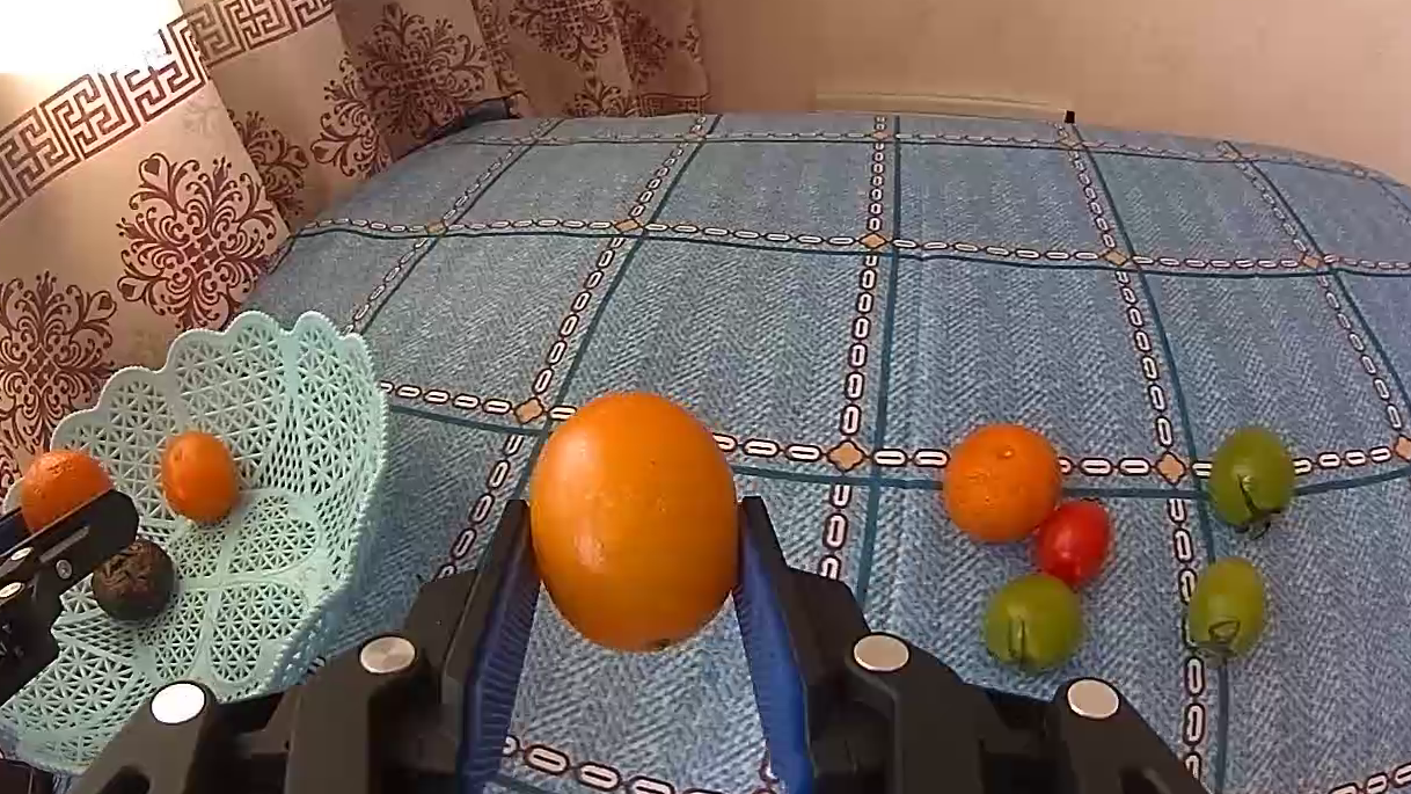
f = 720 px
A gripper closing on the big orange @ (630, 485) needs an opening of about 3 centimeters.
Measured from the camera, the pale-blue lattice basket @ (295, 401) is 29 centimeters away.
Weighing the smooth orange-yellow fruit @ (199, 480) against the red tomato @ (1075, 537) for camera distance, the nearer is the red tomato.
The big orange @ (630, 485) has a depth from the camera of 10 centimeters.
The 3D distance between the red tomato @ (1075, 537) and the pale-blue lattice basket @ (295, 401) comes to 30 centimeters.
